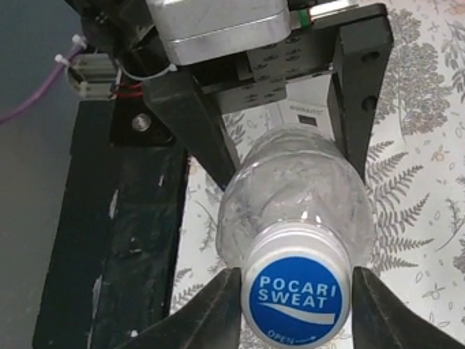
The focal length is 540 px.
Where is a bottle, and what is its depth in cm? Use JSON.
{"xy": [311, 236], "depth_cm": 14.9}
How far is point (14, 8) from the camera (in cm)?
63.5
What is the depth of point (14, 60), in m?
0.606
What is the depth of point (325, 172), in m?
0.192
